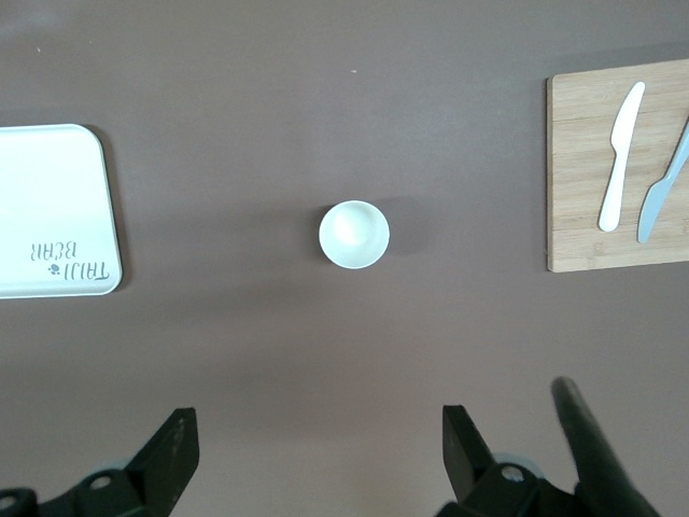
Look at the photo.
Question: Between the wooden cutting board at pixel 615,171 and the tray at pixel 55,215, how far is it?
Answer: Approximately 28.0 inches

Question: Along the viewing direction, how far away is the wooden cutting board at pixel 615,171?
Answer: Approximately 19.7 inches

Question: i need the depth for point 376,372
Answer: Approximately 22.9 inches

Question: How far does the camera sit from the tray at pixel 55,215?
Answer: Approximately 21.3 inches

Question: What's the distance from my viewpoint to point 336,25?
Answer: Approximately 19.1 inches

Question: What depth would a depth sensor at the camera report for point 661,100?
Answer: Approximately 19.0 inches

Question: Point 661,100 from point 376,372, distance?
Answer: Approximately 19.1 inches

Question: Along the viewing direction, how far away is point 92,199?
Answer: Approximately 21.1 inches

